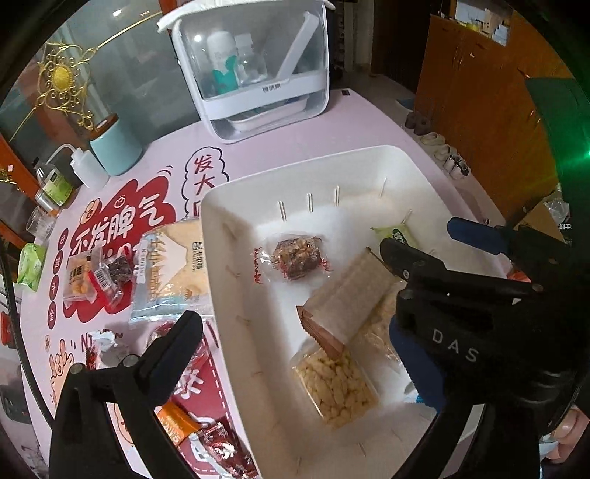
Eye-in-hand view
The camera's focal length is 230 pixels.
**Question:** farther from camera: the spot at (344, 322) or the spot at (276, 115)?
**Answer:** That's the spot at (276, 115).

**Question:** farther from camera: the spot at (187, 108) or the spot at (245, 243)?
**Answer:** That's the spot at (187, 108).

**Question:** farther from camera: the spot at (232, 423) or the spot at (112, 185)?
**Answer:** That's the spot at (112, 185).

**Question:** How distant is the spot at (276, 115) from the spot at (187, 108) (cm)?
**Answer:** Roughly 28.1 centimeters.

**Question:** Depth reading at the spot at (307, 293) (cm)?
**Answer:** Maybe 25.8 centimeters.

